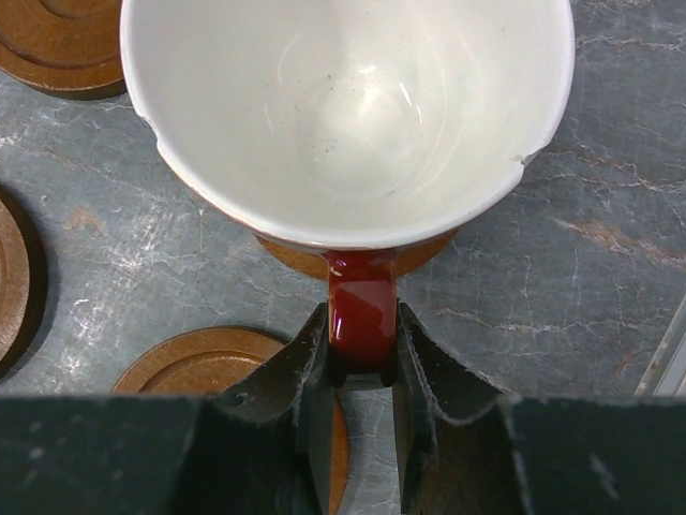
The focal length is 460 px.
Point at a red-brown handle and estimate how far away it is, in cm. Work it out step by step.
Position in the image: (360, 268)
Edge pixels: (329, 314), (396, 314)
Span in the image = 396 − 329 = 67 px
Physical span ≈ 1.7 cm
Distance from the camera = focal length × physical span ÷ span in the image = 460 × 1.7 ÷ 67 = 11.7 cm
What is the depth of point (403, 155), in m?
0.156
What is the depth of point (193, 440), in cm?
3.2
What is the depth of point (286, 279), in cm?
21.2
